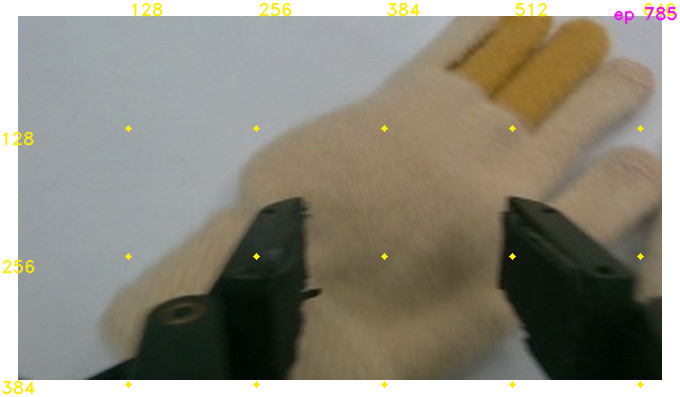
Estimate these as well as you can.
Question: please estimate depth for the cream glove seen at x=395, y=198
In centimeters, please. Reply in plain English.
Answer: The cream glove seen at x=395, y=198 sits about 12.2cm away.

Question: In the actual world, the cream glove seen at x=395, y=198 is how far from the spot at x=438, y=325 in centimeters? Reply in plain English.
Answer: Just about 3.7cm.

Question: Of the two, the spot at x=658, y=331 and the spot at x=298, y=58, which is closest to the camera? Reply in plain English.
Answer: the spot at x=658, y=331

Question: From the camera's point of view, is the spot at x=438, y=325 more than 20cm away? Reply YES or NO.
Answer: NO

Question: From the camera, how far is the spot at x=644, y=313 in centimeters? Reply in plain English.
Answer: Roughly 6.2cm from the viewpoint.

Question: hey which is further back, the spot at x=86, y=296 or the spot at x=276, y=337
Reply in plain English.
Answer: That would be the spot at x=86, y=296.

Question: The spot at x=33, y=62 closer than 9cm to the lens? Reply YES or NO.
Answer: NO

